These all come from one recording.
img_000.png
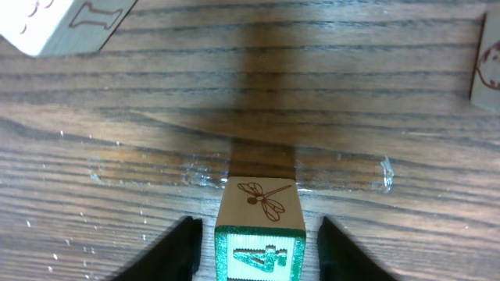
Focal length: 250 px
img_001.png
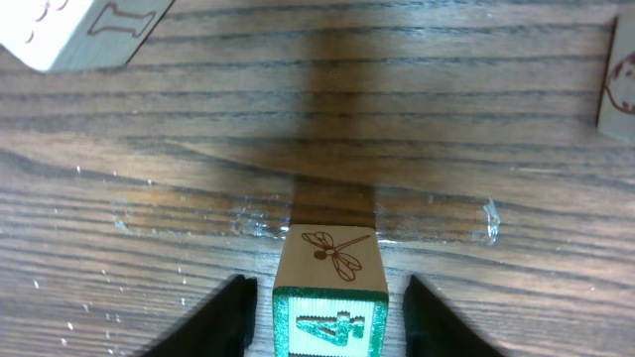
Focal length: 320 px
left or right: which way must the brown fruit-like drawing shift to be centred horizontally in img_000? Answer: left
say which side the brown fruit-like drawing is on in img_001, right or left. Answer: right
